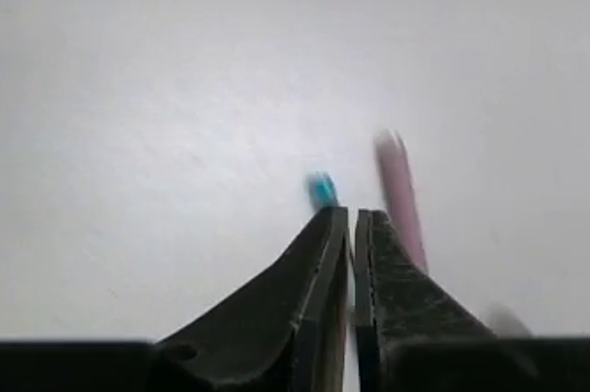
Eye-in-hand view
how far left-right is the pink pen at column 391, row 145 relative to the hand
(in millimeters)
13 to the right

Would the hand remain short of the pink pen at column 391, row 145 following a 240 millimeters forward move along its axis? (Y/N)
N

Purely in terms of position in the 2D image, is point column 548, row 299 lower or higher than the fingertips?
lower

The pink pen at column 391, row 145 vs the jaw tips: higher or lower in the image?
higher

